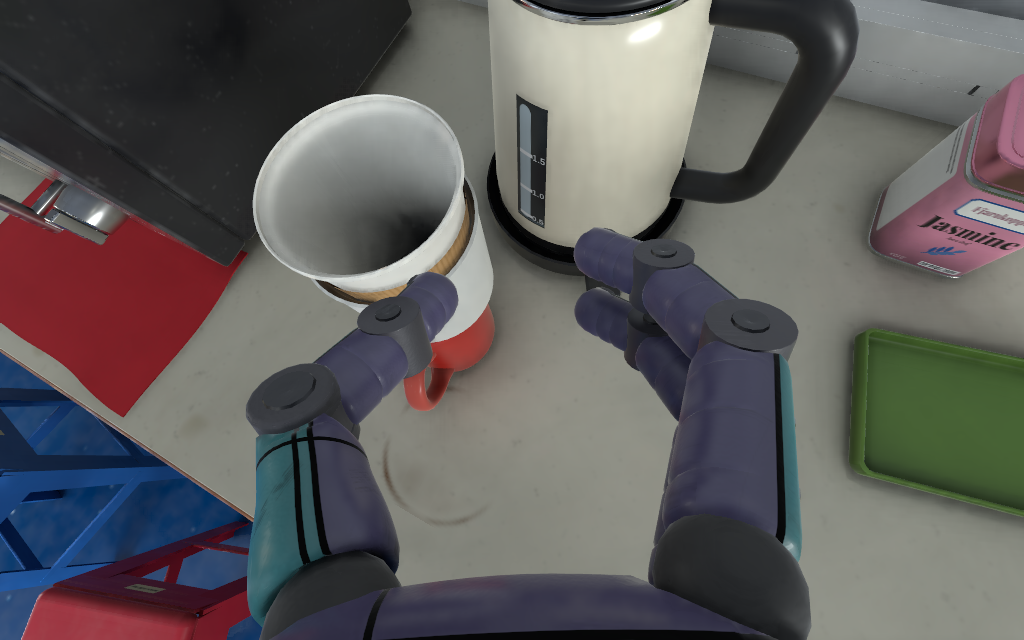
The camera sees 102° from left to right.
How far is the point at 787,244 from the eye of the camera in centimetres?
36.4

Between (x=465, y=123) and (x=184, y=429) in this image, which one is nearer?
(x=184, y=429)

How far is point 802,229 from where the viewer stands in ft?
1.205

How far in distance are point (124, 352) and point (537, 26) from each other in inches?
18.30

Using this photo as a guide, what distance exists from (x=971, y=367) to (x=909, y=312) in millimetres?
54

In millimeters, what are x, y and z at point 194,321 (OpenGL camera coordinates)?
(-306, -1, -402)

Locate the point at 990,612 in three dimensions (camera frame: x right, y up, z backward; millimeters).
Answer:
(312, -190, -272)

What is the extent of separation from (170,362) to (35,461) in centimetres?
86.3

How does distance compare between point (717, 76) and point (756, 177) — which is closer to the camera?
point (756, 177)

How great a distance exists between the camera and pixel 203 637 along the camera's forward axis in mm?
693

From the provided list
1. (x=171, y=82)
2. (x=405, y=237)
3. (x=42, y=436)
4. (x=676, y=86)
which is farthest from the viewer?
(x=42, y=436)

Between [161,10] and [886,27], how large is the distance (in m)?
0.544

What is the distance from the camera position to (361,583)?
0.142 ft

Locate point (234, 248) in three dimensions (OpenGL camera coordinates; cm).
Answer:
(-26.4, 6.8, -39.8)

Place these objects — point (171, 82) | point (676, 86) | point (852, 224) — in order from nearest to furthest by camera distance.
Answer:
point (676, 86)
point (171, 82)
point (852, 224)

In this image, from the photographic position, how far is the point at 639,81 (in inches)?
8.43

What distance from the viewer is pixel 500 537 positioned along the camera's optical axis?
0.317 m

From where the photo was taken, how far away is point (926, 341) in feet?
1.028

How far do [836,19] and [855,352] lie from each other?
0.800ft

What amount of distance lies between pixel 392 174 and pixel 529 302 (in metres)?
0.179

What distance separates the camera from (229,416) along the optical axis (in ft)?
1.214

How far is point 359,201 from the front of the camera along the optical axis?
231 millimetres

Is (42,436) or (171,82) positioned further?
(42,436)
